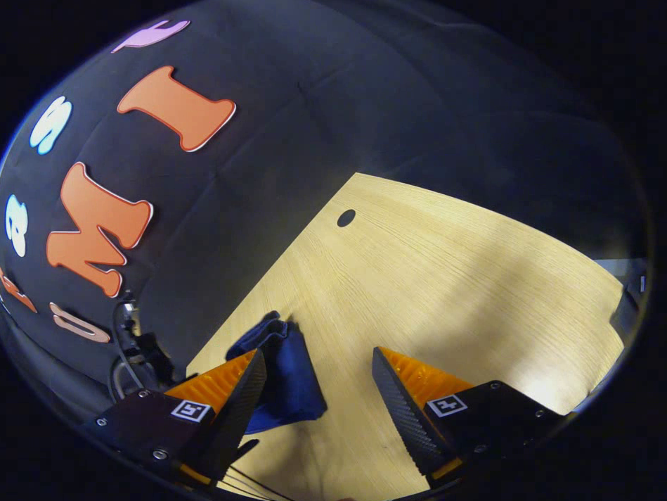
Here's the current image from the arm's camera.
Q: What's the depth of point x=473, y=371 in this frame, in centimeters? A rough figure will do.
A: ~18 cm.
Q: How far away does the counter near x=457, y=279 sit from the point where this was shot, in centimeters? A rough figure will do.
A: ~27 cm.
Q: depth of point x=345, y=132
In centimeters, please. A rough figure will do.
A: ~54 cm.
